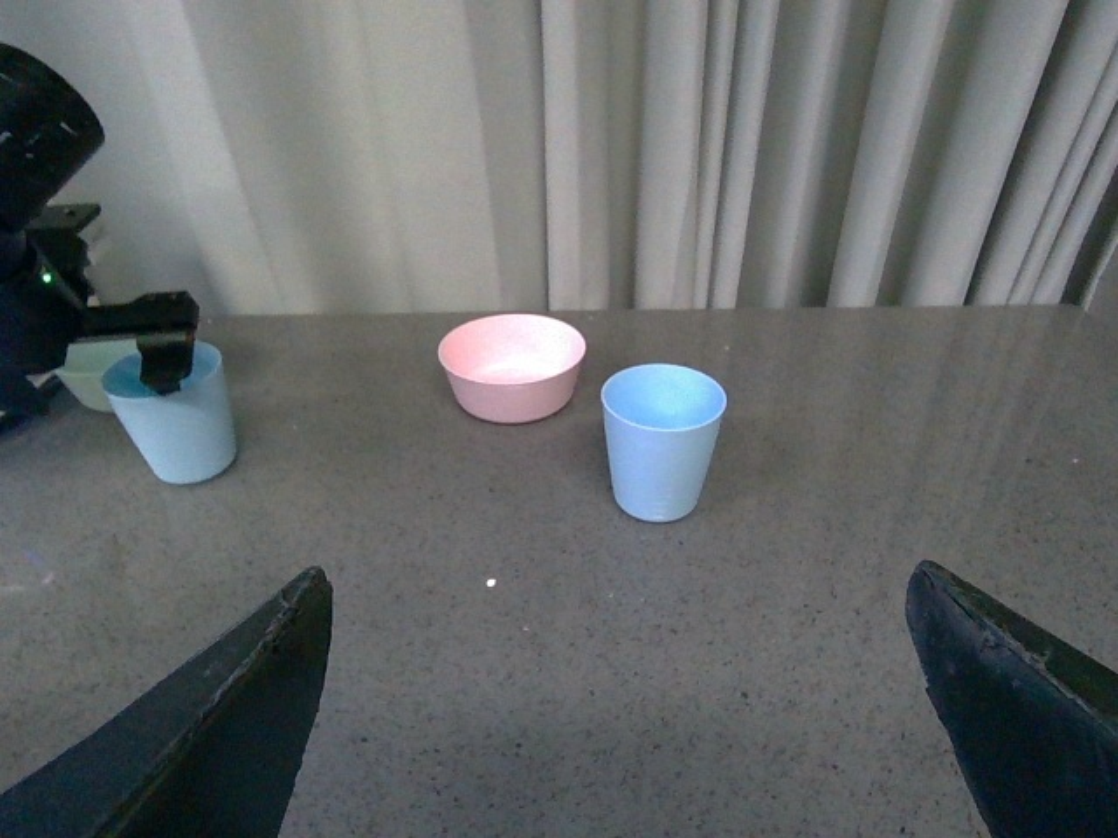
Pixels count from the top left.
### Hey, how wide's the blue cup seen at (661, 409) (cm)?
6.6 centimetres

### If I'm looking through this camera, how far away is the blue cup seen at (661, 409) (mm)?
473 millimetres

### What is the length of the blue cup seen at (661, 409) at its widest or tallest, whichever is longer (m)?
0.104 metres

